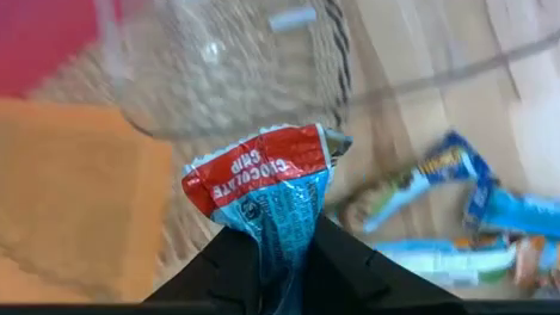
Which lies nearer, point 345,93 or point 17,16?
point 345,93

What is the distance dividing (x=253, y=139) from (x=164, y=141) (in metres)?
0.248

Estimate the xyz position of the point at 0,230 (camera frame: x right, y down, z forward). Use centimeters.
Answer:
(-24.5, 6.5, 31.9)

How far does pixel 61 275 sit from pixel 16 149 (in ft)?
0.389

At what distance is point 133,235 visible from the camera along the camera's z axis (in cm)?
31.3

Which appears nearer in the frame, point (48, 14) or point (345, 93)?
point (345, 93)

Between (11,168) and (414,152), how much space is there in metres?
0.344

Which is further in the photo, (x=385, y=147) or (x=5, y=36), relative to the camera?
(x=5, y=36)

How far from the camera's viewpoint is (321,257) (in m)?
0.079

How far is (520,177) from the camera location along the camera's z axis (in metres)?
0.307

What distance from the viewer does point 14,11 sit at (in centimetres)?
34.4

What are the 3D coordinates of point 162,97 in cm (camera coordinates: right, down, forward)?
(-10.0, -5.2, 32.6)

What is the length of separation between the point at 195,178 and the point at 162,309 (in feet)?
0.190

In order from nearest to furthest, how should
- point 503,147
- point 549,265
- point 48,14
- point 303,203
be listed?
point 303,203 < point 549,265 < point 503,147 < point 48,14

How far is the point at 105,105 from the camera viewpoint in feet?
1.074

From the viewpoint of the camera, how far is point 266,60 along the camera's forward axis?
1.070 ft

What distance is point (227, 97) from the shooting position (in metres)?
0.324

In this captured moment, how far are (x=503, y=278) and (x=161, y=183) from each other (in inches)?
10.53

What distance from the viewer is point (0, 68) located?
287 mm

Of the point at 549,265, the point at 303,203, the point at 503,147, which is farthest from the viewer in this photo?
the point at 503,147

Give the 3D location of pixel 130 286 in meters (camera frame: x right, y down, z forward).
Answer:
(-0.122, 0.106, 0.307)

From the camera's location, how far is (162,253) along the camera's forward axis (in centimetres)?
31.0

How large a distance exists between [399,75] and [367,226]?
12.5cm
